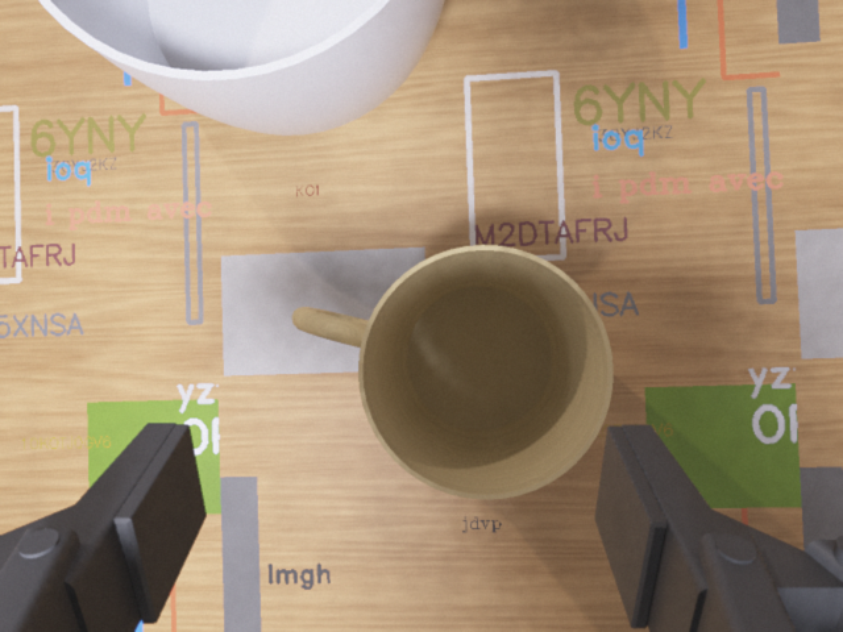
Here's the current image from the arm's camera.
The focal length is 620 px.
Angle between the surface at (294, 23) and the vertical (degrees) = 90
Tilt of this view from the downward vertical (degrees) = 5
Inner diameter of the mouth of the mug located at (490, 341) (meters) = 0.09
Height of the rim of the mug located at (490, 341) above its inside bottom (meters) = 0.11
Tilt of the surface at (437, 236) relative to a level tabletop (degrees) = 0
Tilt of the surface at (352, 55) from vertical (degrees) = 1
